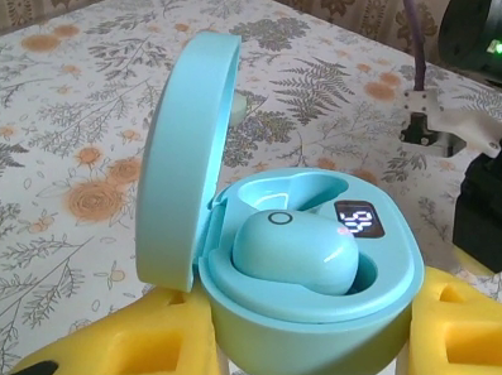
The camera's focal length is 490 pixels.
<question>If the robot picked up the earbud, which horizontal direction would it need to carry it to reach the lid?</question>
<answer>left</answer>
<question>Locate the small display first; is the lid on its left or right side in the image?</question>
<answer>left</answer>
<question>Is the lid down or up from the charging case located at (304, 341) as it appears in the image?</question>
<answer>up</answer>
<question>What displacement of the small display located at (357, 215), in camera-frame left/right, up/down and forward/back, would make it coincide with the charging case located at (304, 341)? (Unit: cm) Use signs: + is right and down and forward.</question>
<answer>-1.1, +1.3, -2.8</answer>
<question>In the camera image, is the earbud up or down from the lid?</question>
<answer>down</answer>
